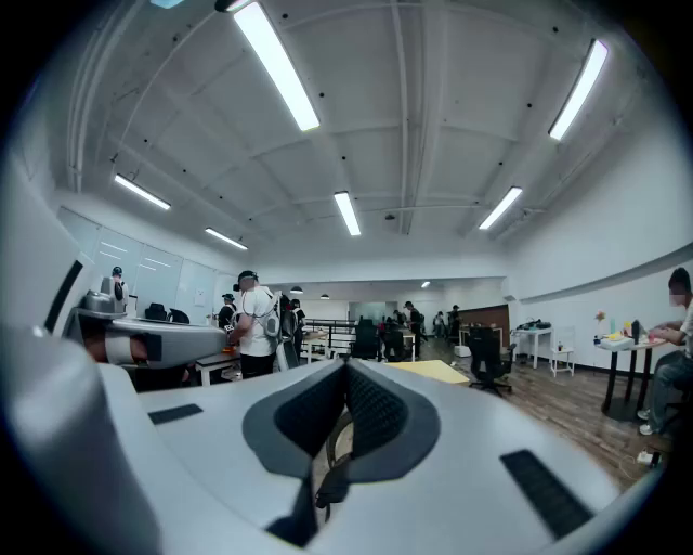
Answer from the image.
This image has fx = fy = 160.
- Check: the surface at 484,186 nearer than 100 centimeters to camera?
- no
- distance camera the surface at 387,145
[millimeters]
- 2105 millimeters
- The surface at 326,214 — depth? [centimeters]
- 399.3 centimeters
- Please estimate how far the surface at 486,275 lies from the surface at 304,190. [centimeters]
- 502.5 centimeters
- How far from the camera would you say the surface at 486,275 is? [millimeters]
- 3615 millimeters
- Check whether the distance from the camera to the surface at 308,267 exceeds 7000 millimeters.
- no
